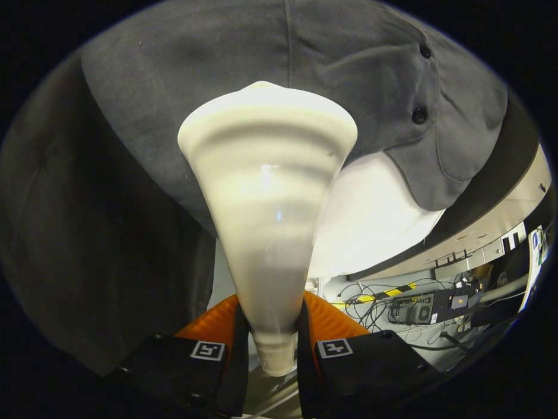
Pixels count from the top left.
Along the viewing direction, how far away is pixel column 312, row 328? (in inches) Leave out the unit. 3.3
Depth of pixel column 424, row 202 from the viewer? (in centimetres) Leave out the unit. 20.6
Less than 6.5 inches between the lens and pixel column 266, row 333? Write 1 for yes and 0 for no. 1
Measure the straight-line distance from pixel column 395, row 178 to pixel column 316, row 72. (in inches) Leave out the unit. 6.2
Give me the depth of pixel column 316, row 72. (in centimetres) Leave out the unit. 8.7
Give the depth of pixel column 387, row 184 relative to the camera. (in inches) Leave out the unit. 7.6
